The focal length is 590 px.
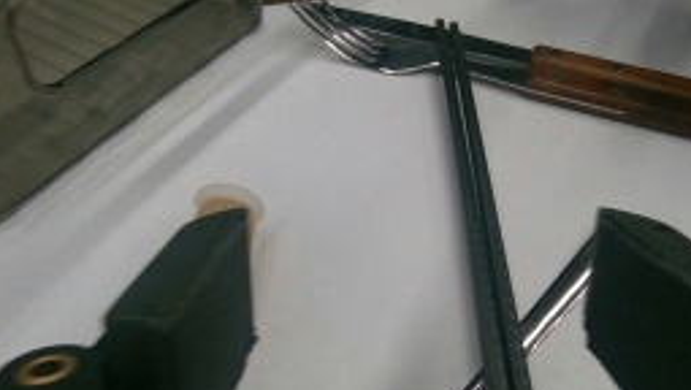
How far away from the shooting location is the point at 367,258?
187mm

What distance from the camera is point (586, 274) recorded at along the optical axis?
187 millimetres

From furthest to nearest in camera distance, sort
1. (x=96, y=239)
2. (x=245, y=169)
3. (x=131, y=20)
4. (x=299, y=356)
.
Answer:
1. (x=131, y=20)
2. (x=245, y=169)
3. (x=96, y=239)
4. (x=299, y=356)

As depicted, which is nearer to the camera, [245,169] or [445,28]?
[245,169]

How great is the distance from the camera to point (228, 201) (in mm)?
181

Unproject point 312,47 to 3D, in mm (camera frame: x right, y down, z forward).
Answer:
(-14, -64, 260)

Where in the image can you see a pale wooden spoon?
(226, 193)

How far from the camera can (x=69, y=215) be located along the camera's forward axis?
0.189 metres

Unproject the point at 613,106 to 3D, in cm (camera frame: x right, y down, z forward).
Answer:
(11.0, -3.6, 23.8)

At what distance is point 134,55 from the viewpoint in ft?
0.667

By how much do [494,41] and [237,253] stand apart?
20.6 centimetres

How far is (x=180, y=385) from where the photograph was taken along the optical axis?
0.068 metres

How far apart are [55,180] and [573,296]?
6.78 inches

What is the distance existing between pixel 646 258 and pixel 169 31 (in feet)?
0.601

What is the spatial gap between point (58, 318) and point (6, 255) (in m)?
0.029

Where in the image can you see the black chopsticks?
[489, 253]

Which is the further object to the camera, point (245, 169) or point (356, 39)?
point (356, 39)

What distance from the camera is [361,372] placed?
0.526 feet

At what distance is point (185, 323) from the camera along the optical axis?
0.070m
